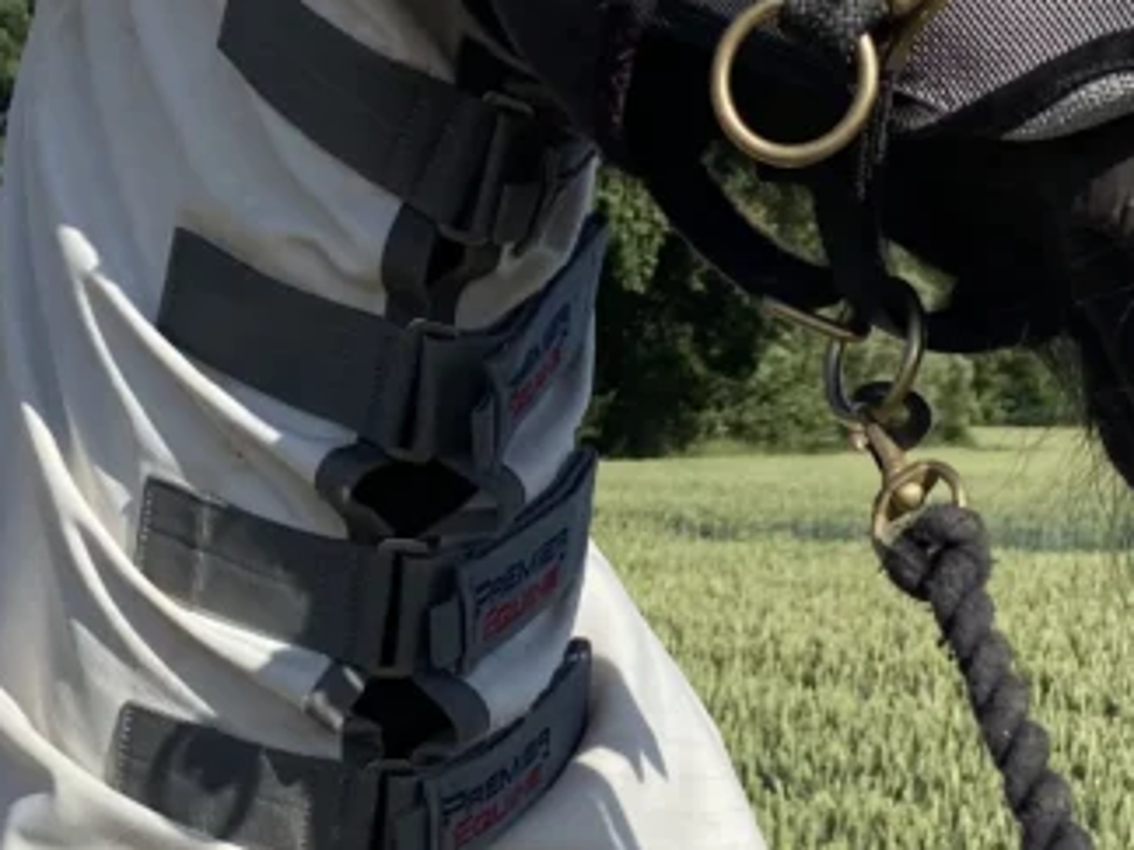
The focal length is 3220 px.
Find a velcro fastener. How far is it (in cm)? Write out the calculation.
Pixel: (355, 792)
Opposite edges: (127, 795), (568, 767)
Apparent size = sqrt((568 - 127)^2 + (795 - 767)^2) = 442 px
True size: about 18.8 cm
Depth = focal length * true size / apparent size = 3220 * 18.8 / 442 = 137.0 cm
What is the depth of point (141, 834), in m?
1.329
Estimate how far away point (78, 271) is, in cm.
137.2
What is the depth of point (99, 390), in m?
1.361
